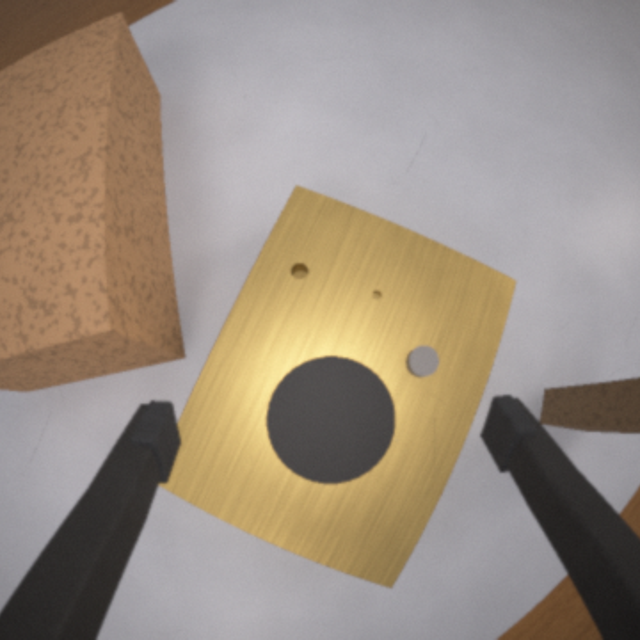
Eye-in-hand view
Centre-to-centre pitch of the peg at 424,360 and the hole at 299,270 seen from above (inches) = 2.5
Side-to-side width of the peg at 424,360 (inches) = 0.5
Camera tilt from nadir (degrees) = 12
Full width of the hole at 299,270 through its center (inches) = 0.3
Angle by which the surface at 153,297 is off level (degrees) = 90
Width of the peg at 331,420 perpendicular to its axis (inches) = 1.9
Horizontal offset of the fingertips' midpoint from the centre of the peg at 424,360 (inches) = 1.7
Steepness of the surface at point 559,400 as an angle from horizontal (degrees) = 90
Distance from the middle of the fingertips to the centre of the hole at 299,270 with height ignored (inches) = 2.4
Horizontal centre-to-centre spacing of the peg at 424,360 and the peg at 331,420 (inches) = 1.7
